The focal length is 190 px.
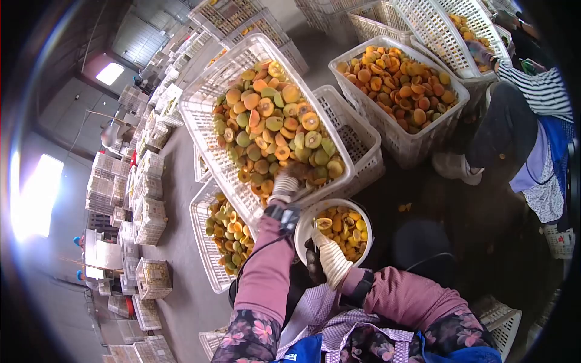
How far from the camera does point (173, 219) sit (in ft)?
4.949

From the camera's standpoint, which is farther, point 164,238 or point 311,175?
point 164,238

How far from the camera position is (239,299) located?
0.964 feet

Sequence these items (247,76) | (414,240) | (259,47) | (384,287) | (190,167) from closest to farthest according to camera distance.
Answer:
(384,287) < (414,240) < (259,47) < (247,76) < (190,167)

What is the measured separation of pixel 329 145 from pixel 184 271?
151.8 centimetres

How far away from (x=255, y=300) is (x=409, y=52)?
3.237 feet

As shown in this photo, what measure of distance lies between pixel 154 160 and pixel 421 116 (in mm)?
2642

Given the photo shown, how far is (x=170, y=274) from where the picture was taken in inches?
52.83

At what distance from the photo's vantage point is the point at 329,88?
2.152ft

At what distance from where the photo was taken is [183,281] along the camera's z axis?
1207 millimetres

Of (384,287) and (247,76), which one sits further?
(247,76)

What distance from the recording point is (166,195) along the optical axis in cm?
174.7

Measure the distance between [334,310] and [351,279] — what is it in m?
0.245

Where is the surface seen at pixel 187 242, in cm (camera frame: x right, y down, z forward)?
(-91.2, 46.5, 128.5)

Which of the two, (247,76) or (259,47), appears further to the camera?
(247,76)

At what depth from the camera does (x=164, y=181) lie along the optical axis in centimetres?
187.2

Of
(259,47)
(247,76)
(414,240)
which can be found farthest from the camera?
(247,76)

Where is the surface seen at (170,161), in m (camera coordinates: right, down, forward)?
(-1.598, -0.309, 1.903)

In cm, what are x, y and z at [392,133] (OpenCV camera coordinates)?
(33.6, -18.9, 58.6)

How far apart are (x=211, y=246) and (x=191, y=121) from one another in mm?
623

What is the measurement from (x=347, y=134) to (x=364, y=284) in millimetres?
727

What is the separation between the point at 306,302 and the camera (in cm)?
43.5

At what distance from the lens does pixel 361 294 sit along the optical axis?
0.944 feet
